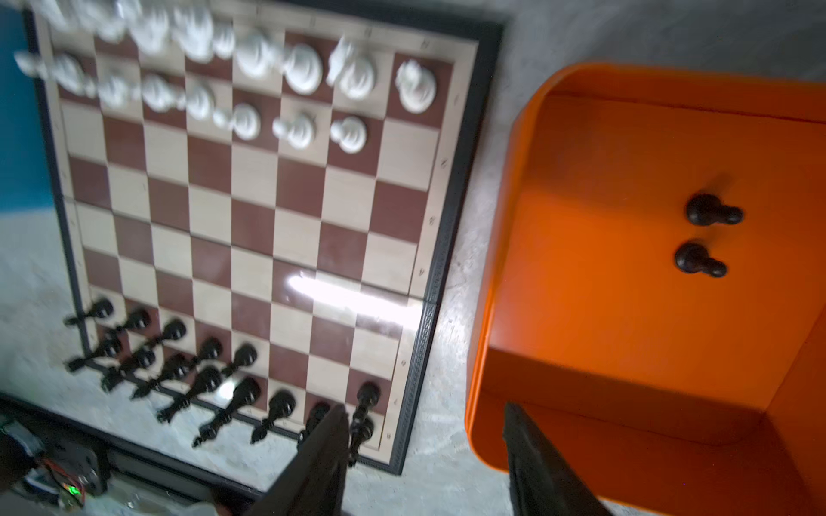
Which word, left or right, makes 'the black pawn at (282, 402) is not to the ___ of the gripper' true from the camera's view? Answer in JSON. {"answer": "right"}
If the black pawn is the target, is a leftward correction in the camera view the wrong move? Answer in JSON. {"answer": "no"}
